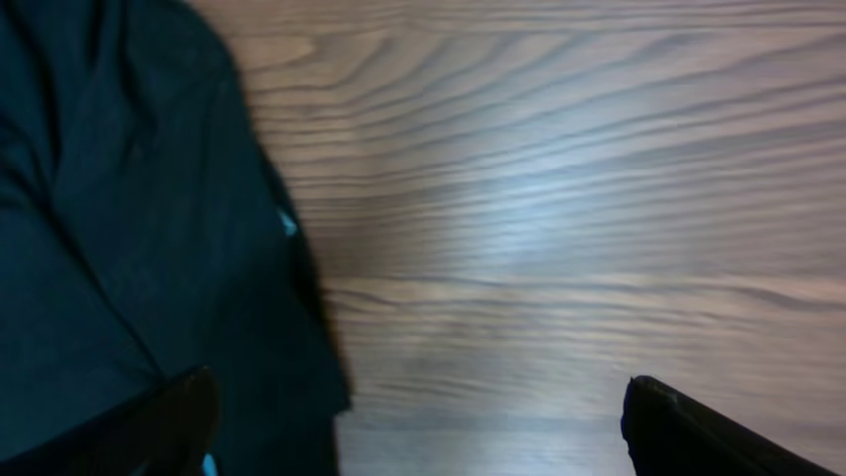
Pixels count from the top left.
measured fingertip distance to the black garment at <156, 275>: 6.8 inches
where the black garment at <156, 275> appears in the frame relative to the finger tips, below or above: above
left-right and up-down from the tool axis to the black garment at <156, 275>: left: 5.1 inches; down: 1.4 inches
